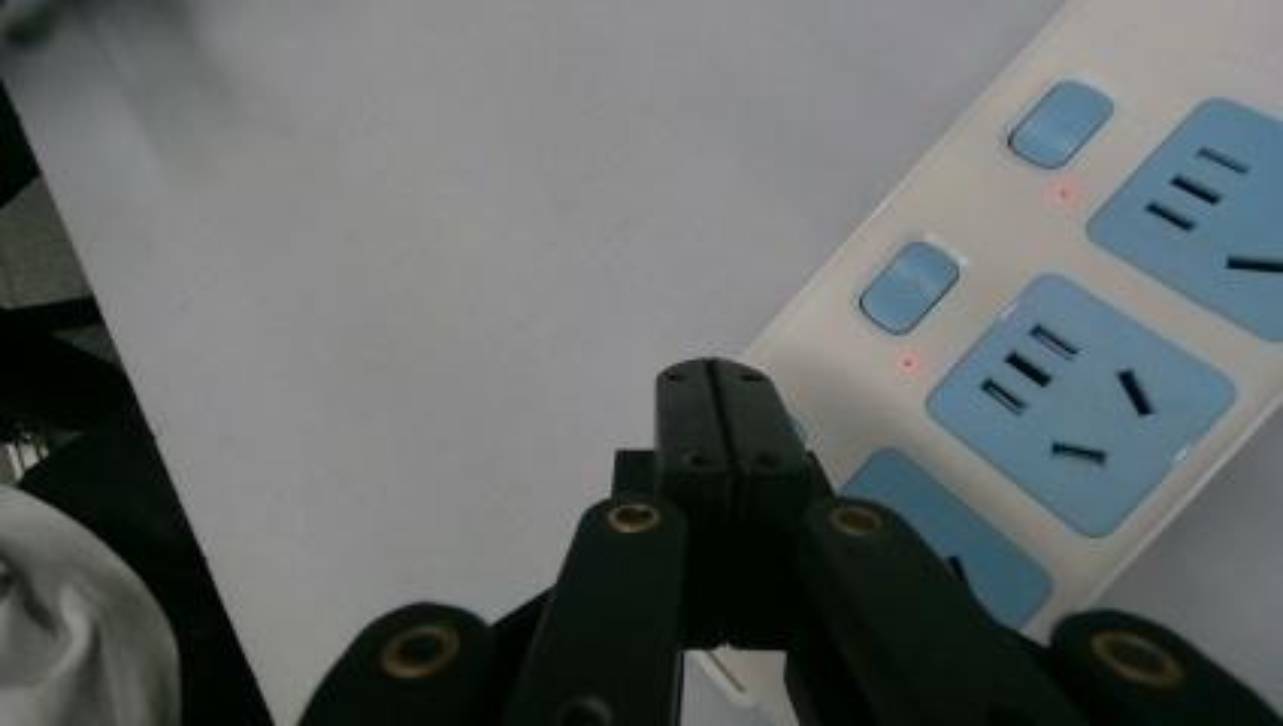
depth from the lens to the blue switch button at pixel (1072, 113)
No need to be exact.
About 12 cm.
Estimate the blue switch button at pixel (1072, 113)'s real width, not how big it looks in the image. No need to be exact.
About 1 cm.
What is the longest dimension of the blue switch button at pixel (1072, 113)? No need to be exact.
About 2 cm.
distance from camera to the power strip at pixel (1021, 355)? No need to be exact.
About 11 cm.
